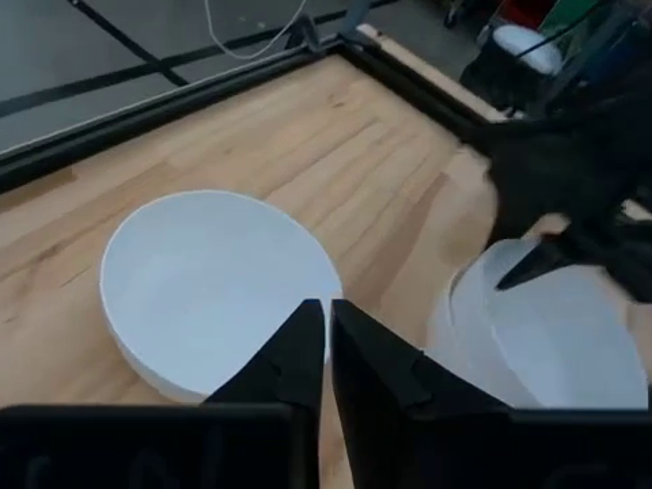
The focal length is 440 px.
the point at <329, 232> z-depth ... 435 millimeters.
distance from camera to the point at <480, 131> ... 384 millimeters.
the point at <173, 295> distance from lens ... 323 millimeters.
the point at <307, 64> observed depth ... 652 millimeters.
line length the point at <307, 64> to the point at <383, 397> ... 653 millimeters.
